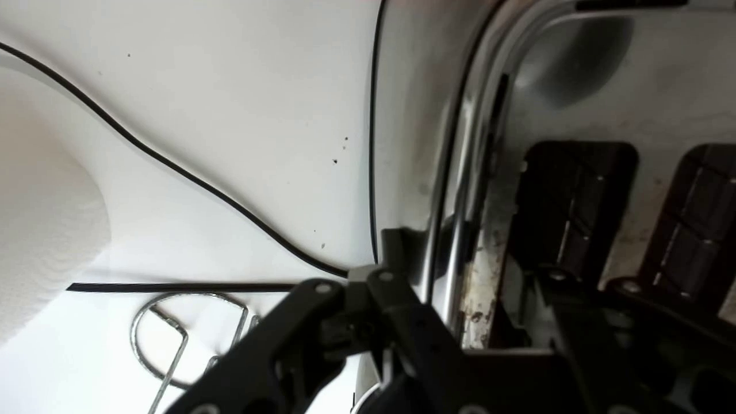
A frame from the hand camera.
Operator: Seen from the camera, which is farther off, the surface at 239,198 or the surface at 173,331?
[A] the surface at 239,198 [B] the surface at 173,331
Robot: B
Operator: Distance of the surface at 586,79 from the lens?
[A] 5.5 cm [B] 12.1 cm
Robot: B
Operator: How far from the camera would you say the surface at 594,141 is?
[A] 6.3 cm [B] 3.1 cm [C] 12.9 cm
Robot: C
